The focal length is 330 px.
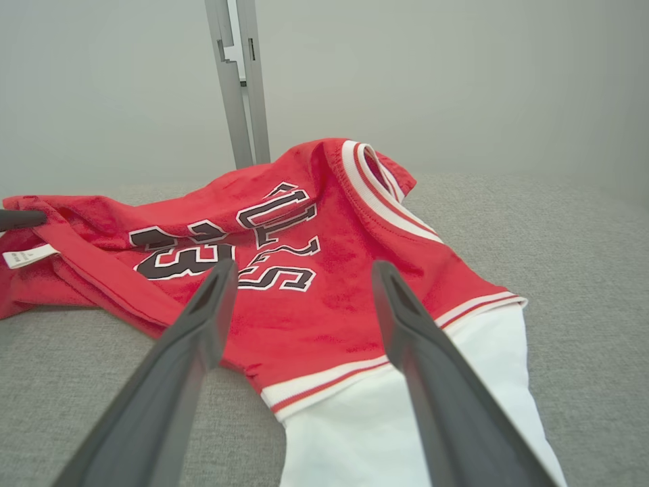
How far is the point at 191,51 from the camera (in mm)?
578

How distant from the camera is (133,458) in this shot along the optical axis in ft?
0.168

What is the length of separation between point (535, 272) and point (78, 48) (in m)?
0.788

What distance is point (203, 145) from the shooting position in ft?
2.238

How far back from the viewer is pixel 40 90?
1.971 ft

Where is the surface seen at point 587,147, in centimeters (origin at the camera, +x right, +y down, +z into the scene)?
(52.7, -19.4, 70.5)

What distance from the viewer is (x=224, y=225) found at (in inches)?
10.40

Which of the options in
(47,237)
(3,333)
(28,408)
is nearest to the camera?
(28,408)

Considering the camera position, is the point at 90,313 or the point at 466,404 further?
the point at 90,313

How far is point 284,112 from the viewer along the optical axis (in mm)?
649

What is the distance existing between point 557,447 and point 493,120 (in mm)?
636

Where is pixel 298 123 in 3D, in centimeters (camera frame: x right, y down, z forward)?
(-5.3, -24.0, 66.3)

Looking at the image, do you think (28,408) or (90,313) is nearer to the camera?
(28,408)

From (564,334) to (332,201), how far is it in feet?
0.578

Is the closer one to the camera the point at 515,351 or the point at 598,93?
the point at 515,351

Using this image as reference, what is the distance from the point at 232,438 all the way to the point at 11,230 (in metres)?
0.232

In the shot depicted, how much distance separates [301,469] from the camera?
0.149m

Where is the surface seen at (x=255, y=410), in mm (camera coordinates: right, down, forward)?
(-38, 92, 179)

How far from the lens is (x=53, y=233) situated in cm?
24.6

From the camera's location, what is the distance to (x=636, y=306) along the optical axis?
0.817 ft

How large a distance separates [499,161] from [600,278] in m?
0.511

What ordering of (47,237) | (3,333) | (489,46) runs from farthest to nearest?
(489,46), (47,237), (3,333)

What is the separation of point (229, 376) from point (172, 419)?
0.142 metres
